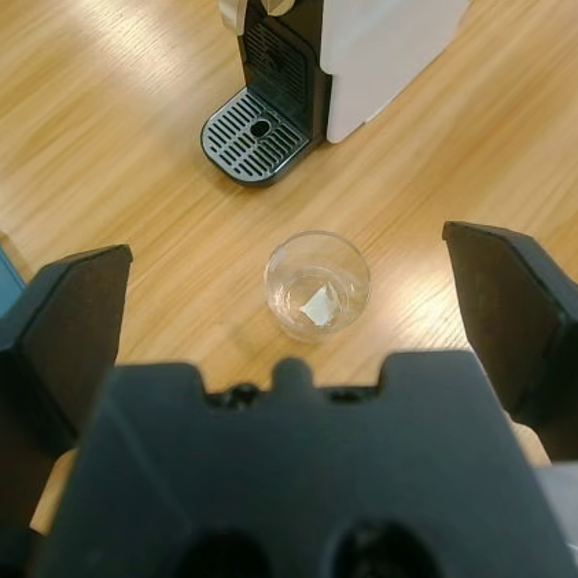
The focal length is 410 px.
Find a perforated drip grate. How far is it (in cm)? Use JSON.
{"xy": [249, 139], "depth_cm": 36.6}
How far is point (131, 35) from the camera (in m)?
0.43
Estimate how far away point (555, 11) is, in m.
0.43
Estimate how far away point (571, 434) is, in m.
0.08
